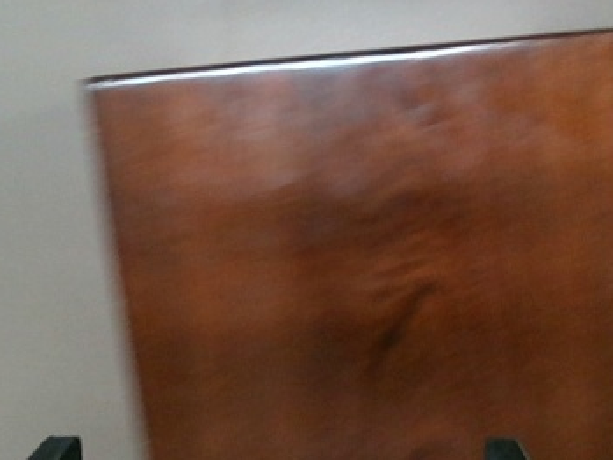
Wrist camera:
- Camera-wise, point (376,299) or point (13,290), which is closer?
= point (376,299)
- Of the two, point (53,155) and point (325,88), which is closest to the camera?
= point (325,88)
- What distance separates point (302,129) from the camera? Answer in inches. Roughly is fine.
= 13
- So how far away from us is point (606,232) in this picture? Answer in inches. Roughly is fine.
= 13
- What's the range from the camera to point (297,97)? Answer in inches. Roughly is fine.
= 12
